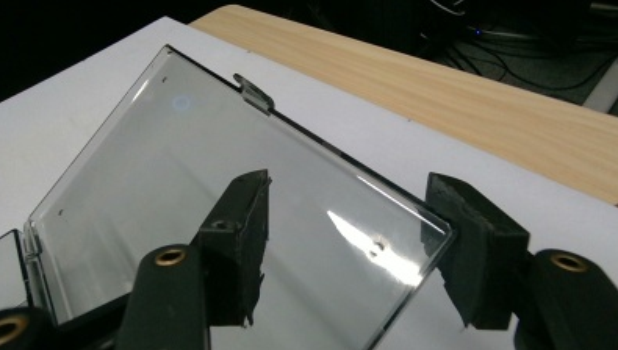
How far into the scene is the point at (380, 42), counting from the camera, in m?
1.332

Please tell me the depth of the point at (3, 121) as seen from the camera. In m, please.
0.373

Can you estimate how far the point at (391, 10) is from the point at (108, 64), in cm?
106.8

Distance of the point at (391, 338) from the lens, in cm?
15.3

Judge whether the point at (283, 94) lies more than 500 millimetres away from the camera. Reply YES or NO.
NO.

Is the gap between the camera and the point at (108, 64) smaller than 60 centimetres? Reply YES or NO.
YES.

